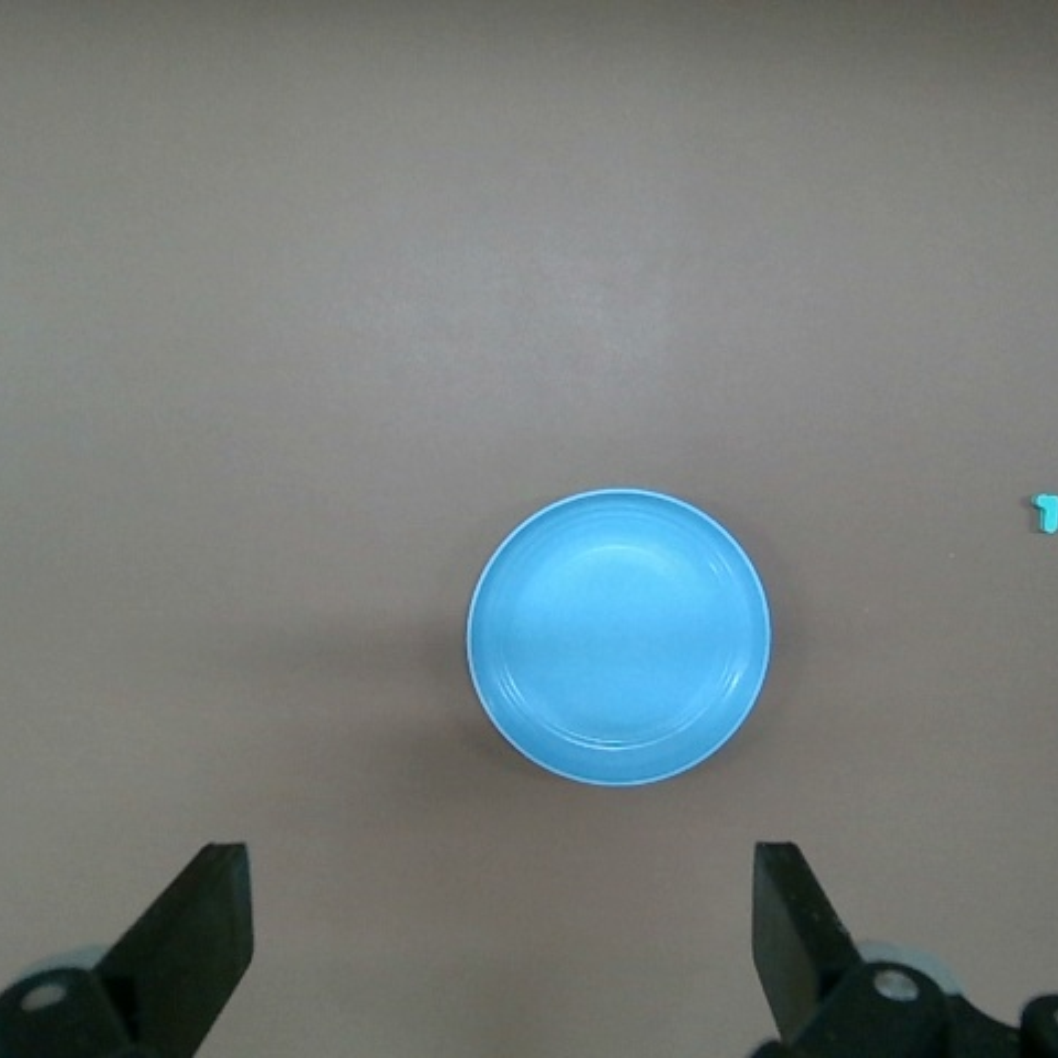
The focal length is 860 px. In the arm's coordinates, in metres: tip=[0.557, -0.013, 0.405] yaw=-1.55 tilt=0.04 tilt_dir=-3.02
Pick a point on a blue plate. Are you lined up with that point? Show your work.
Blue plate: at (618, 635)
Going straight down, the gripper lands at: (540, 552)
Gap right in the picture ≈ 0.051 m
Gap up in the picture ≈ -0.057 m
Picture right, in the arm's axes = (cos(yaw), sin(yaw)) = (cos(-1.55), sin(-1.55)) = (0.021, -1.000)
Picture up, in the arm's axes = (-sin(yaw), cos(yaw)) = (1.000, 0.021)
Move = gap right · picture right + gap up · picture up = 0.051 · (0.021, -1.000) + (-0.057) · (1.000, 0.021) = (-0.056, -0.052) m
Target = tip + move = (0.557, -0.013) + (-0.056, -0.052) = (0.501, -0.065) m
Length of the move = √((-0.056)² + (-0.052)²) = 0.076 m
Lined up (within 0.02 m)? 0.076 ≥ 0.02, so no
